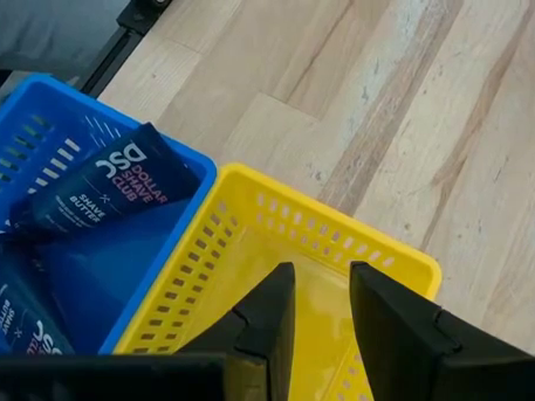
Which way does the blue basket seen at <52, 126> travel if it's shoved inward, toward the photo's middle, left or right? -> Right.
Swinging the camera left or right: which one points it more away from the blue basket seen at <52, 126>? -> Right.
